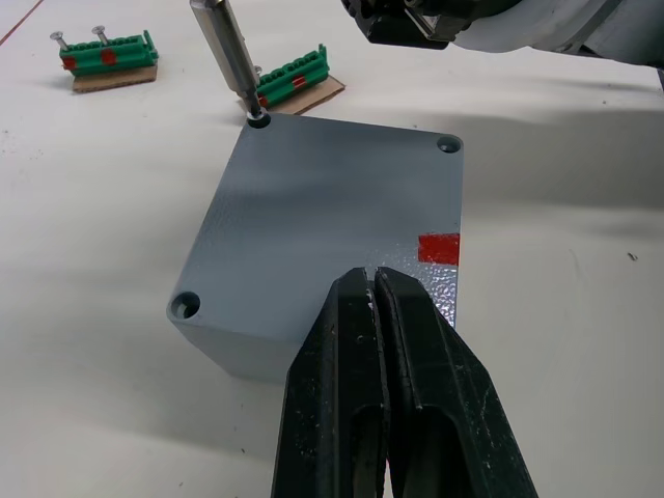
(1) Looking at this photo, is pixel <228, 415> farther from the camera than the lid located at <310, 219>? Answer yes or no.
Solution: Yes
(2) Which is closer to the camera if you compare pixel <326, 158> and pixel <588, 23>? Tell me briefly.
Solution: Going with pixel <326, 158>.
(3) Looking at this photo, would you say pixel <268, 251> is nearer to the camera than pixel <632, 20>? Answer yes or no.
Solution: Yes
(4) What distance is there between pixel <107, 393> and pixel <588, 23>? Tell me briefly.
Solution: Straight line: 21.6 centimetres.
